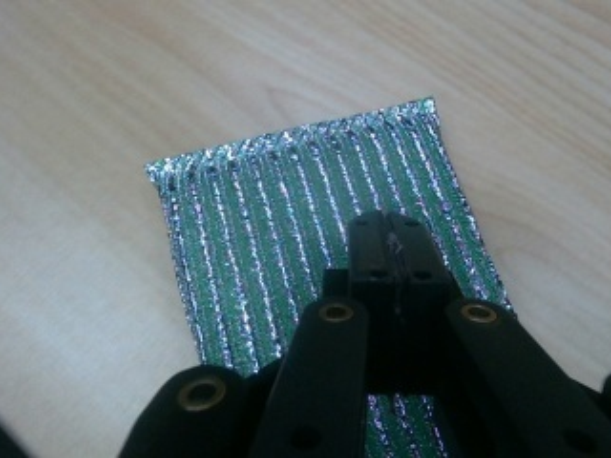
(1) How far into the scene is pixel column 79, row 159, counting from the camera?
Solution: 14.7 centimeters.
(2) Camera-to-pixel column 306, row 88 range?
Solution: 15.2 centimeters.
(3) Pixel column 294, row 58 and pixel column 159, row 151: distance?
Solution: 6.1 centimeters.
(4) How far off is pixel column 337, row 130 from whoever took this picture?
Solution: 13.7 centimeters.
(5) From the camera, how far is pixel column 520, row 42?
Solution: 15.5 centimeters.
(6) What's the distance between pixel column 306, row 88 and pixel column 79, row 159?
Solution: 8.2 centimeters.
